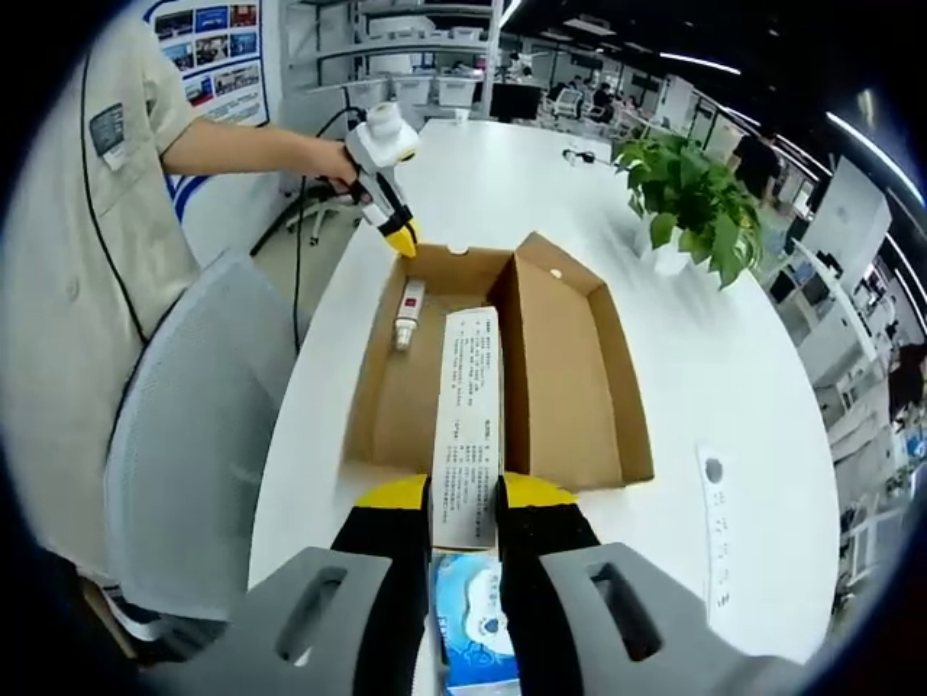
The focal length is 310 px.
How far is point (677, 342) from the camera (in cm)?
43.8
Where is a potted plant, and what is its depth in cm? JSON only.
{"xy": [703, 210], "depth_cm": 37.7}
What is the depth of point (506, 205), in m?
0.656
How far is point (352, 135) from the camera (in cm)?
28.0
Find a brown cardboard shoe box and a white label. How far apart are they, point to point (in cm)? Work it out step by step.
Brown cardboard shoe box: pixel (574, 421), depth ≈ 28.6 cm
White label: pixel (465, 467), depth ≈ 11.4 cm
Difference in the image plane ≈ 11.3 cm
Depth difference = 28.6 − 11.4 = 17.2 cm
Straight-line distance = √(difference in the image plane² + depth difference²) = √(11.3² + 17.2²) = 20.6 cm
